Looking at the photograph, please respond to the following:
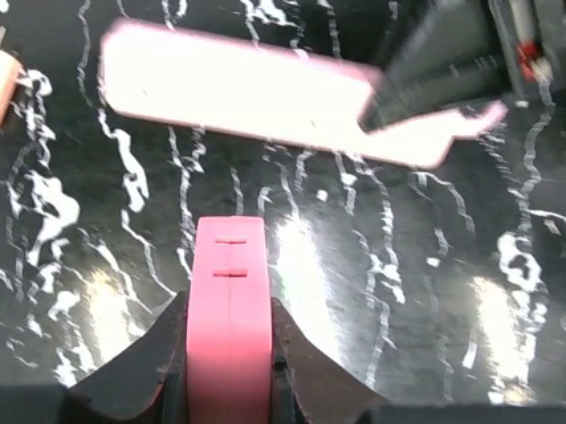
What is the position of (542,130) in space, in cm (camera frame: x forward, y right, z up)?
(37.8, 18.0, 5.6)

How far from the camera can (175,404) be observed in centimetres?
7.8

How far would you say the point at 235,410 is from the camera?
100 mm

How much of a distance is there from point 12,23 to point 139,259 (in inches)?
6.63

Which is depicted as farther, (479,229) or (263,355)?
(479,229)

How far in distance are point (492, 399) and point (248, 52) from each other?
289 mm

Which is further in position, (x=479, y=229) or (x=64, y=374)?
(x=479, y=229)

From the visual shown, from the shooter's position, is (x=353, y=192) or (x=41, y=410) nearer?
(x=41, y=410)

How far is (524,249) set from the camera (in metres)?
0.376

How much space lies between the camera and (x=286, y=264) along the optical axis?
0.345 metres

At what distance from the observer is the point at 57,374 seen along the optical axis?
0.318 meters

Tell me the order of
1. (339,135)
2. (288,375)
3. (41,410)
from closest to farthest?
(41,410), (288,375), (339,135)

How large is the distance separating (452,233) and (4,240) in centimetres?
29.8

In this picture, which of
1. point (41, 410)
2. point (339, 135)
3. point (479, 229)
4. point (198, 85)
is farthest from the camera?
point (479, 229)

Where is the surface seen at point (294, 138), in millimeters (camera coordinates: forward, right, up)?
(310, 6, 43)

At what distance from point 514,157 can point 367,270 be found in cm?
13.1

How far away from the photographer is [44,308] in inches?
12.48

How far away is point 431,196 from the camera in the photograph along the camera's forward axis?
0.364 meters

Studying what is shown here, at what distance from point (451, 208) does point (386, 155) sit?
3.12 inches

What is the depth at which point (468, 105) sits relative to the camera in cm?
28.1

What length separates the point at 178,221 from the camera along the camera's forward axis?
1.093ft

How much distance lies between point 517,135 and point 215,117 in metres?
0.217

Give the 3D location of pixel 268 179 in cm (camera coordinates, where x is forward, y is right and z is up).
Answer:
(34.4, -1.0, 2.1)
